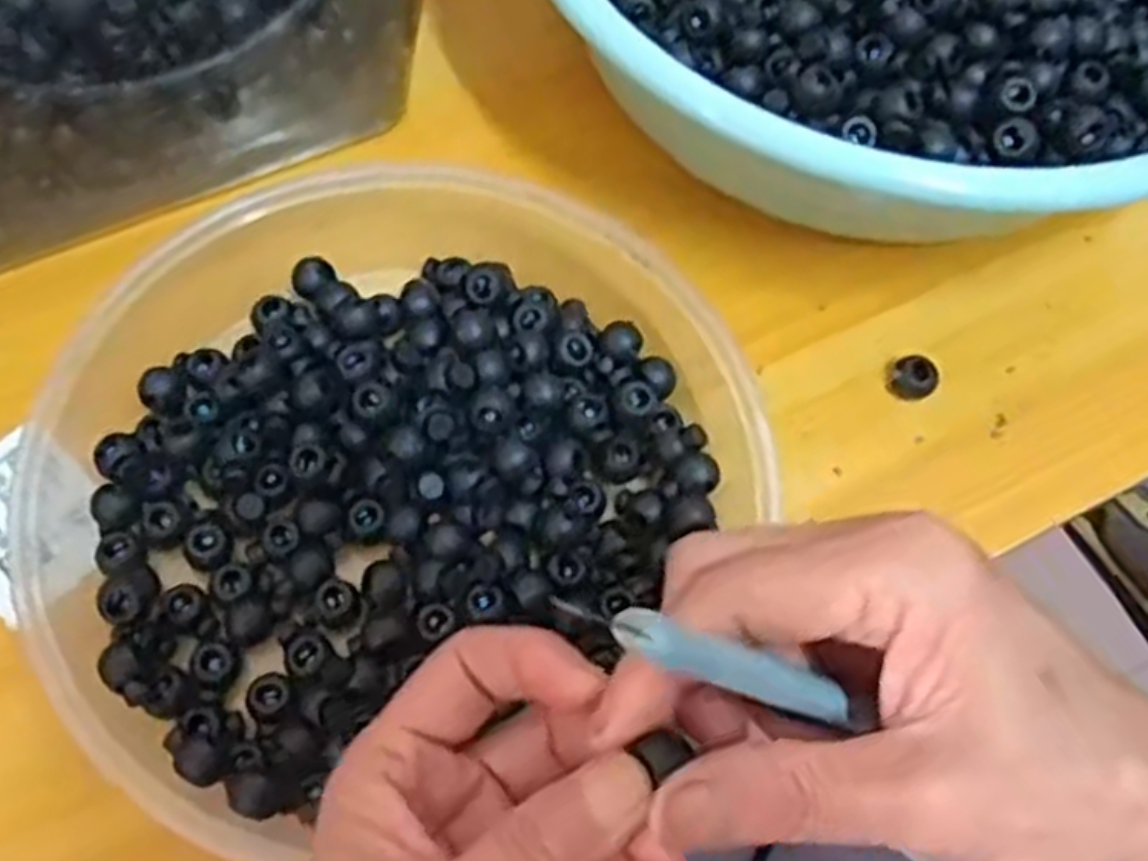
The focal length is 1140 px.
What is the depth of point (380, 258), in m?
0.355
